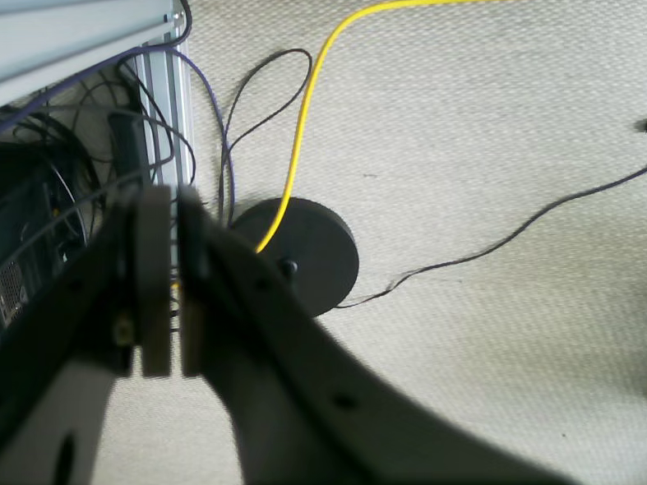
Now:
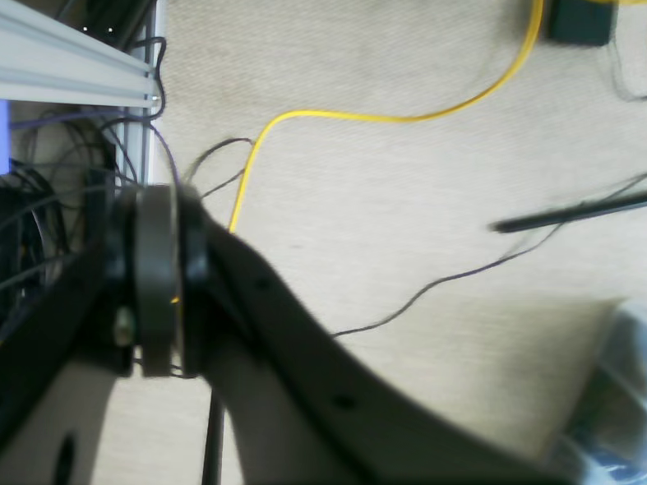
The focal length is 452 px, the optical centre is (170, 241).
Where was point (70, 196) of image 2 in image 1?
[98, 145]
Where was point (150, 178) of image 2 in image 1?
[183, 118]
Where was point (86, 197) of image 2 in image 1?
[114, 149]
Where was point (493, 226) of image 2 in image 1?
[641, 125]
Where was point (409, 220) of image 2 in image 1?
[524, 128]
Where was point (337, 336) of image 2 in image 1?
[424, 272]
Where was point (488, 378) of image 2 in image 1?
[616, 306]
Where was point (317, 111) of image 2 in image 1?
out of view
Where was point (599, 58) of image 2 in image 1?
out of view
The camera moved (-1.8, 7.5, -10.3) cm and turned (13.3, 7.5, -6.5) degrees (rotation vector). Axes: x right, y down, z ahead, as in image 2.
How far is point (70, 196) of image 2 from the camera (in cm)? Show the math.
In image 1: (98, 145)
Lens distortion: small
With the camera's turn undone = (98, 145) rotated by (-13.3, -7.5, 6.5) degrees = (44, 239)
Shift in y = 239 - 196 = 43 px
Pixels from centre = 239 - 241 = -2 px
Depth = (focal length · move down - pixels from centre · move ahead) / shift = (452 · 7.5 - (-2) · (-10.3)) / 43 = (3390 - 20.6) / 43 = 3369.4 / 43 = 78.4 cm
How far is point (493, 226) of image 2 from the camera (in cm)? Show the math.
In image 1: (641, 125)
Lens distortion: too large to triangulate
Estimated depth ≈ 69.1 cm
